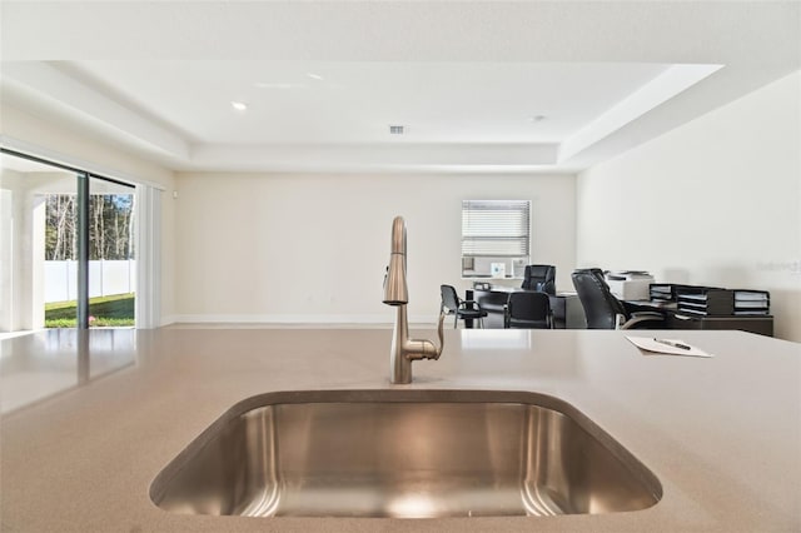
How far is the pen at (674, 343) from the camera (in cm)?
126.0
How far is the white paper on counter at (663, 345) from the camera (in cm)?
120.0
